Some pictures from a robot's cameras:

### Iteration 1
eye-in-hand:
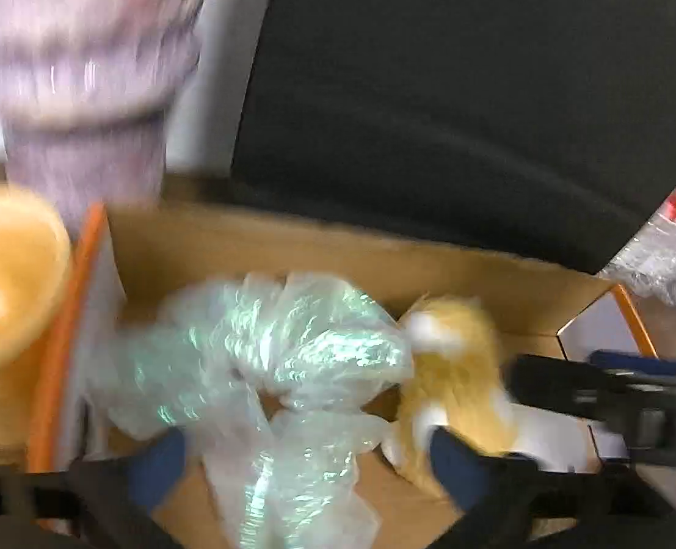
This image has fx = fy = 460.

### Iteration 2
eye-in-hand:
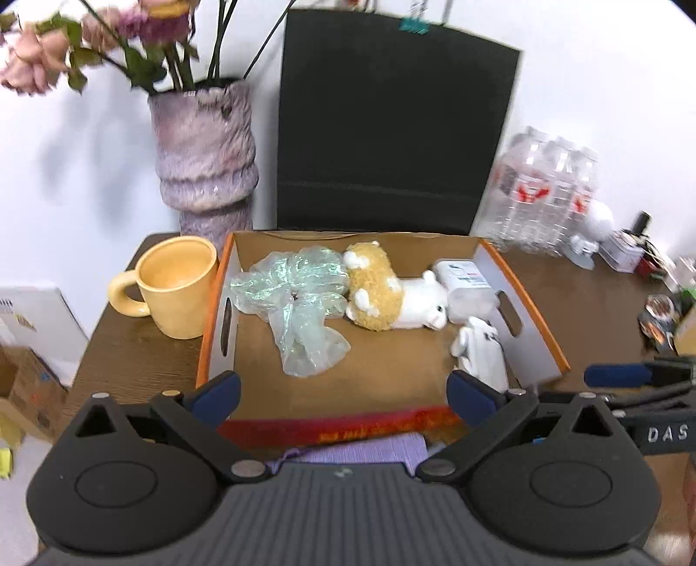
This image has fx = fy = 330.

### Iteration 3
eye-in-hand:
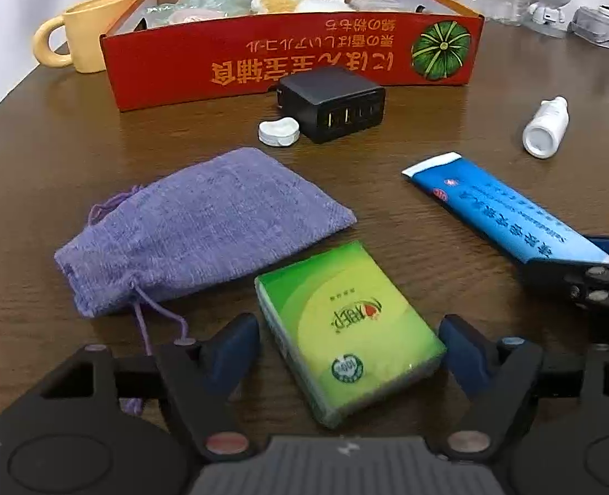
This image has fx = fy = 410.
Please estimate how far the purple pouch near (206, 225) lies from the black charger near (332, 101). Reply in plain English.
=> Measured in 3D, the distance from the purple pouch near (206, 225) to the black charger near (332, 101) is 12.4 cm.
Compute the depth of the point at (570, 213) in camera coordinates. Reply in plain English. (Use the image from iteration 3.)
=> The distance between the lens and the point at (570, 213) is 22.1 cm.
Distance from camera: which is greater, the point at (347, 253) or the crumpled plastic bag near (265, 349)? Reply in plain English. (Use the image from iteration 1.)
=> Of the point at (347, 253) and the crumpled plastic bag near (265, 349), the one farther from the camera is the point at (347, 253).
